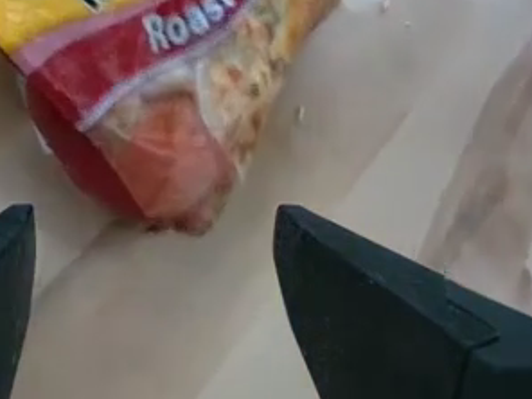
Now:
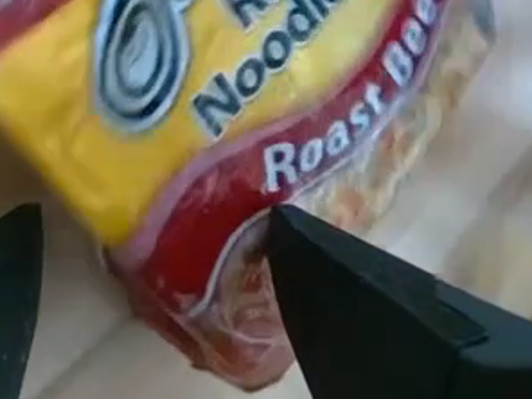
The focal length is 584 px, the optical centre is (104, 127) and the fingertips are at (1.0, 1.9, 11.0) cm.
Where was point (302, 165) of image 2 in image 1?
[172, 38]
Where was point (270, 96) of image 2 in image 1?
out of view
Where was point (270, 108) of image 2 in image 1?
out of view
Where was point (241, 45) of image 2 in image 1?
out of view
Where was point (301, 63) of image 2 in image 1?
out of view
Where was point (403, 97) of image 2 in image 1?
out of view
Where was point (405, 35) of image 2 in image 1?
out of view
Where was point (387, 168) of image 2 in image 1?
[253, 49]
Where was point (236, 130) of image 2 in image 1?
[111, 7]
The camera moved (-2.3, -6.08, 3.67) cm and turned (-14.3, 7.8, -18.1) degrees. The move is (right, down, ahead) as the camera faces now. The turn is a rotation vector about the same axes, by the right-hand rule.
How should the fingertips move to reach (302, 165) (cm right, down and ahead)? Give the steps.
In image 1: (172, 38)
Lens distortion: small
Corrected for the turn = (172, 38) rotated by (14.3, -7.8, 18.1) degrees = (145, -101)
Shift in y = -101 - 165 = -266 px
Pixels from centre = -101 - 127 = -228 px
Depth = (focal length × move down - pixels from centre × move ahead) / shift = (584 × (-6.08) - (-228) × 3.67) / (-266) = (-3550.72 - (-836.76)) / (-266) = -2713.96 / (-266) = 10.2 cm
Right of the camera = (x - centre x) × depth / focal length = (302 - 104) × 10.2 / 584 = 3.5 cm
Down from the camera = (y - centre y) × depth / focal length = (165 - 127) × 10.2 / 584 = 0.7 cm
Offset = (right, down, depth) - fingertips = (3.5, 0.7, 10.2) - (1.0, 1.9, 11.0) = (2.5, -1.2, -0.8) cm
Between the fingers? maybe
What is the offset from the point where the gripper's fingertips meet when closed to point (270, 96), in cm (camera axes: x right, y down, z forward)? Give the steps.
In image 1: out of view, so can't triangulate
Estimated depth ≈ 9.9 cm
Right of the camera = (x - centre x) × depth / focal length = (270 - 104) × 9.9 / 584 = 2.8 cm
Down from the camera = (y - centre y) × depth / focal length = (96 - 127) × 9.9 / 584 = -0.5 cm
Offset = (right, down, depth) - fingertips = (2.8, -0.5, 9.9) - (1.0, 1.9, 11.0) = (1.8, -2.4, -1.1) cm
Between the fingers? no
